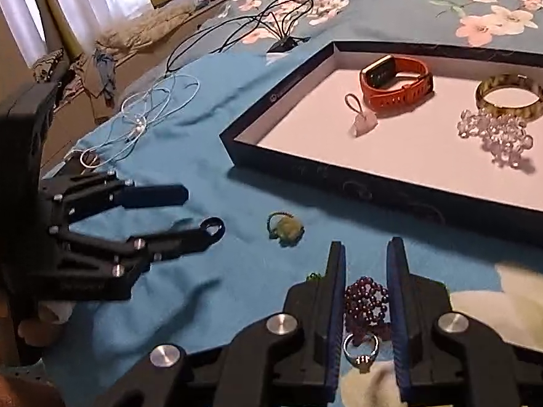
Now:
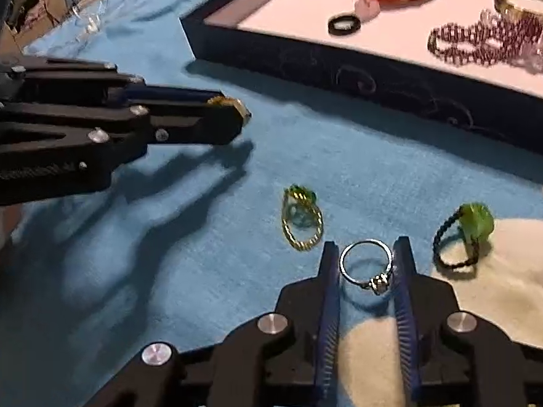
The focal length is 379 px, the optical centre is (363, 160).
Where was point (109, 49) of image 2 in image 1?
[159, 152]
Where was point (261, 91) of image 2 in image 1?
[288, 197]
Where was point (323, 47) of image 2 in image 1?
[330, 166]
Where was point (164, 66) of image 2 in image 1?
[209, 172]
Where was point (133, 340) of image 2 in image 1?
hidden
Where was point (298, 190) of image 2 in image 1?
[315, 277]
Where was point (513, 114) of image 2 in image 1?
[469, 212]
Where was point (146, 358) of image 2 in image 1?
on the gripper
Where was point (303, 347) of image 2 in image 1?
on the gripper
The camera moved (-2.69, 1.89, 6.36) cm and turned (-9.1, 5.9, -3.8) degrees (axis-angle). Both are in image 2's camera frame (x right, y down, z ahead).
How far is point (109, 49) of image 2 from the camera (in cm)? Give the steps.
In image 1: (159, 152)
Lens distortion: too large to triangulate
Depth by eye ≈ 28.4 cm
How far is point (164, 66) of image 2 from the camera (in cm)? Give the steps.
In image 1: (209, 172)
Lens distortion: too large to triangulate
Depth by eye ≈ 24.6 cm
